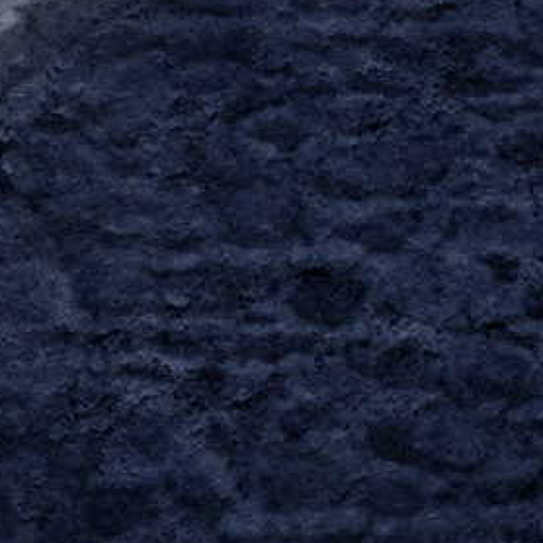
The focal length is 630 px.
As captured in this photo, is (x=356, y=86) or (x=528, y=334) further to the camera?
(x=356, y=86)

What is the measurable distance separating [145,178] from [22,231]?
41 centimetres

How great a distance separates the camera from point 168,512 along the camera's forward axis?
206cm

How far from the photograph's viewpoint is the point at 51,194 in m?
2.19

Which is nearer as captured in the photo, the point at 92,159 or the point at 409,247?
the point at 409,247

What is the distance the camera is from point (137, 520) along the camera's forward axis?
81.6 inches

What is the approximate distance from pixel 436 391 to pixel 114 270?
3.61ft

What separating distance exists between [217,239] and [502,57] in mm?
1189

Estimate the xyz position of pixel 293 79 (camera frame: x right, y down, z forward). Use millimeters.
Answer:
(83, -676, 2139)

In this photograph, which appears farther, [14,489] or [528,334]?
[14,489]

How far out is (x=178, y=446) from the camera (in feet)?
6.82

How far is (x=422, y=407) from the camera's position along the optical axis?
2.01 m

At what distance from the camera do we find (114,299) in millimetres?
2132

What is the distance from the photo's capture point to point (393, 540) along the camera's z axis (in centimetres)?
199

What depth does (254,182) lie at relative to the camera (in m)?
2.12

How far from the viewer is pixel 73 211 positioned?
7.13 ft

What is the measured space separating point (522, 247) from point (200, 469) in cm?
124

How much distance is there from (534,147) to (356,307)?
0.83 meters

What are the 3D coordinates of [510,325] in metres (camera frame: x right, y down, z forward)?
(0.79, 0.18, 1.99)

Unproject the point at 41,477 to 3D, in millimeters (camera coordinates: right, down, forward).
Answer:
(-647, 587, 2112)

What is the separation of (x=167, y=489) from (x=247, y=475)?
24 cm
